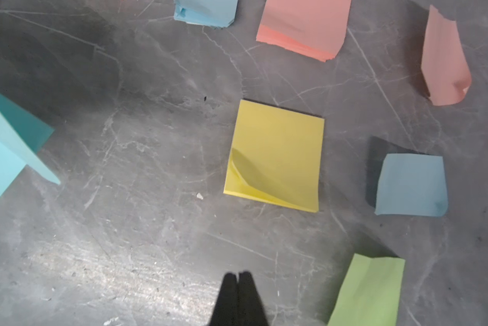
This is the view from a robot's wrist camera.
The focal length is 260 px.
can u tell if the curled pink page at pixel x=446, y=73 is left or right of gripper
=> right
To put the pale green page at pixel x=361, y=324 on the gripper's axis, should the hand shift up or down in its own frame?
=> down
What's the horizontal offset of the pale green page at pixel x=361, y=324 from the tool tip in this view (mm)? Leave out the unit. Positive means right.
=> 109
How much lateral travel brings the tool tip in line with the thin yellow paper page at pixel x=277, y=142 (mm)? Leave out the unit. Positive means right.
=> 38
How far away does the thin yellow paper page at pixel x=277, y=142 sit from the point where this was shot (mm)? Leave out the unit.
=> 221
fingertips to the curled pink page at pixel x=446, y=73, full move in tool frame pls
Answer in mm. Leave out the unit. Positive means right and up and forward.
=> [201, 30, 184]
